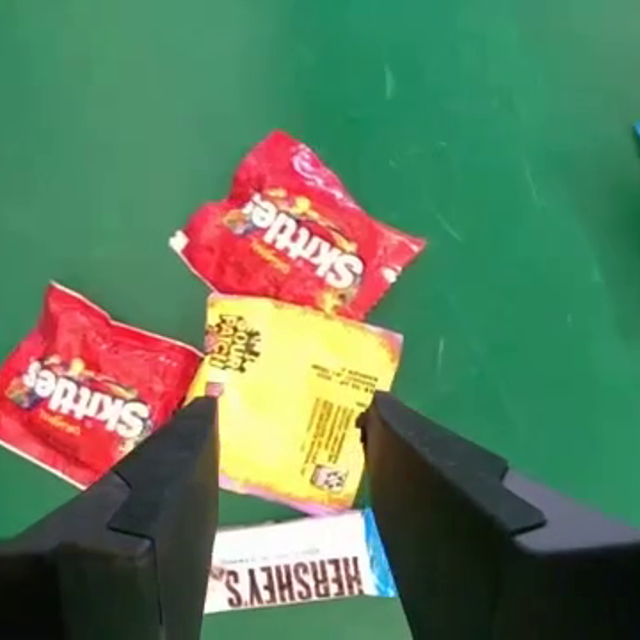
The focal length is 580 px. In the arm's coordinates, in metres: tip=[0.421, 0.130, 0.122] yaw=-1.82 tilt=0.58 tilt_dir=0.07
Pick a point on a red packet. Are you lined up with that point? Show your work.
Red packet: at (88, 384)
Going straight down, the gripper lands at: (332, 425)
Gap right in the image ≈ -0.099 m
Gap up in the image ≈ 0.016 m
Image right, in the arm's axes = (cos(yaw), sin(yaw)) = (cos(-1.82), sin(-1.82)) = (-0.247, -0.969)
Image up, in the arm's axes = (-sin(yaw), cos(yaw)) = (0.969, -0.247)
Move = gap right × image right + gap up × image up = -0.099 × (-0.247, -0.969) + 0.016 × (0.969, -0.247) = (0.040, 0.092) m
Target = tip + move = (0.421, 0.130) + (0.040, 0.092) = (0.461, 0.222) m
Length of the move = √(0.040² + 0.092²) = 0.100 m
Lined up (within 0.02 m)? 0.100 ≥ 0.02, so no
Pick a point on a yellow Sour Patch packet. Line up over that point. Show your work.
Yellow Sour Patch packet: at (297, 365)
Going straight down, the gripper lands at: (332, 425)
Gap right in the image ≈ -0.013 m
Gap up in the image ≈ 0.023 m
Image right, in the arm's axes = (cos(yaw), sin(yaw)) = (cos(-1.82), sin(-1.82)) = (-0.247, -0.969)
Image up, in the arm's axes = (-sin(yaw), cos(yaw)) = (0.969, -0.247)
Move = gap right × image right + gap up × image up = -0.013 × (-0.247, -0.969) + 0.023 × (0.969, -0.247) = (0.025, 0.007) m
Target = tip + move = (0.421, 0.130) + (0.025, 0.007) = (0.446, 0.137) m
Length of the move = √(0.025² + 0.007²) = 0.026 m
Lined up before moving (within 0.02 m)? 0.026 ≥ 0.02, so no
